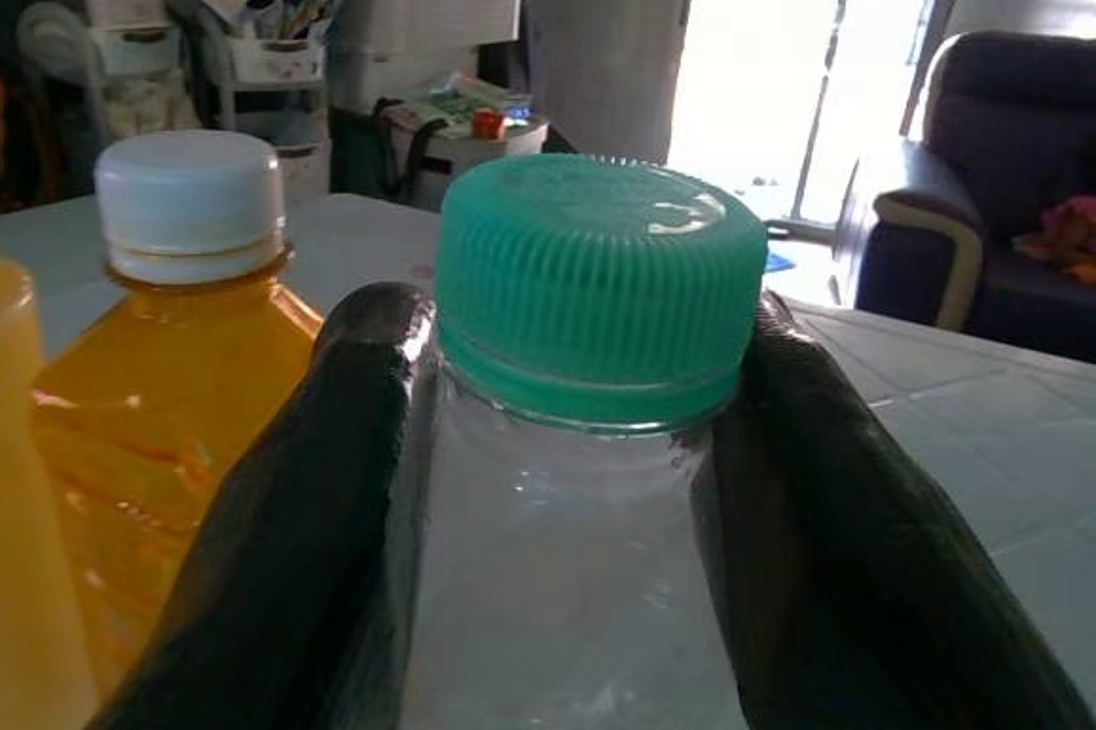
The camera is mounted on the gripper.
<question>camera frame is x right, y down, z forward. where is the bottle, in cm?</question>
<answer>(-5.3, 2.1, 12.7)</answer>
